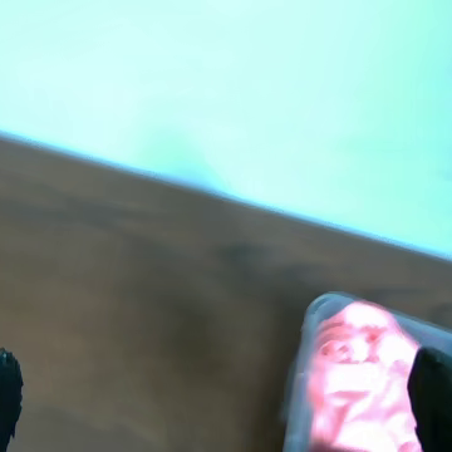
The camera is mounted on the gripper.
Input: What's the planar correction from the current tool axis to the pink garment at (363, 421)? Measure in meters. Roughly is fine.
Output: right 0.13 and down 0.22
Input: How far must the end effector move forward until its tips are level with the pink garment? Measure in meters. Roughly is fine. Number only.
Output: 0.16
